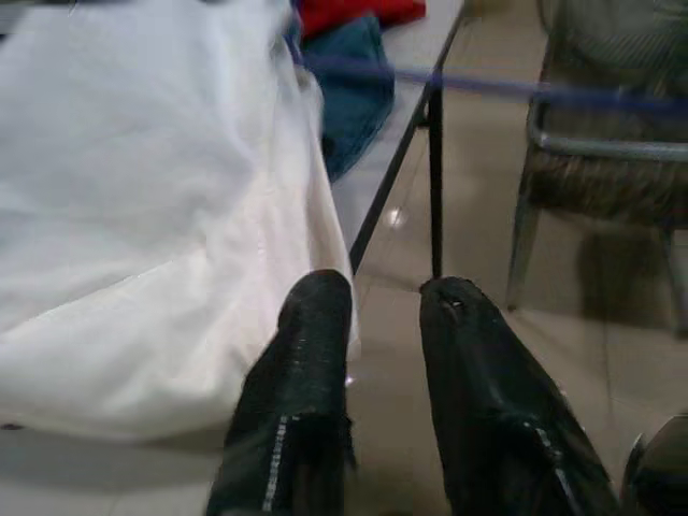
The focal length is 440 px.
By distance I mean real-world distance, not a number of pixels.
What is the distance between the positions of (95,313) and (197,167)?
2.91 inches

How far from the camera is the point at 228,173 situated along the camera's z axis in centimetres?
19.0

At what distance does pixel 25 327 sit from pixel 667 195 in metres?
0.921

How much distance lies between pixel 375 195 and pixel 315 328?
20.6 centimetres

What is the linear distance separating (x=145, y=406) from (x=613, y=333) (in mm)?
1102

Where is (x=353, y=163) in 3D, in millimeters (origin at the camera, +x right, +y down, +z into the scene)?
(4, -63, 294)

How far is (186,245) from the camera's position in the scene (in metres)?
0.175

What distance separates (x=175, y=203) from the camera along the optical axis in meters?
0.180

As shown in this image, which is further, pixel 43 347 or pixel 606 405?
pixel 606 405

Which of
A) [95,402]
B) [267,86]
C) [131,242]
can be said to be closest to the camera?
[95,402]

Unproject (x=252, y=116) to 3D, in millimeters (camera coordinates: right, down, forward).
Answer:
(-45, -66, 205)

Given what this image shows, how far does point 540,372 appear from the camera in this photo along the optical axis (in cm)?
6.6

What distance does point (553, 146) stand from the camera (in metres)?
0.811

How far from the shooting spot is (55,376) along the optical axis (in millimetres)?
131

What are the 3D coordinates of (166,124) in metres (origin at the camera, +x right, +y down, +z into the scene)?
(-0.077, -0.056, 0.184)

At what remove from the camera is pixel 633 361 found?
0.937 m

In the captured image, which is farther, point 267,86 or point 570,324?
point 570,324

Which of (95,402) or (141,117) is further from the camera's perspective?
(141,117)

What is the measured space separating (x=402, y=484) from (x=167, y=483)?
0.784 meters

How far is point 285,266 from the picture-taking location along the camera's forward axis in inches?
6.54

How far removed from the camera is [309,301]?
8.1 cm

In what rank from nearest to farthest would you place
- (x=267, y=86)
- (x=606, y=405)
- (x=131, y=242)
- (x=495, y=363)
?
(x=495, y=363)
(x=131, y=242)
(x=267, y=86)
(x=606, y=405)

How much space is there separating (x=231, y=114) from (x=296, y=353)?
163 mm
